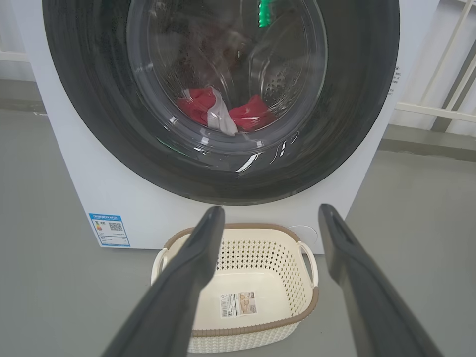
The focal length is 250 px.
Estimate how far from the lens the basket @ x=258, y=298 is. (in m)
0.546 metres
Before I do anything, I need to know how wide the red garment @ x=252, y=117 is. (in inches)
2.8 inches
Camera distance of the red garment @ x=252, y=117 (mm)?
492 millimetres
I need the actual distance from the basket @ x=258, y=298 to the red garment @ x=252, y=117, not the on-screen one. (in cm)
39.6 centimetres
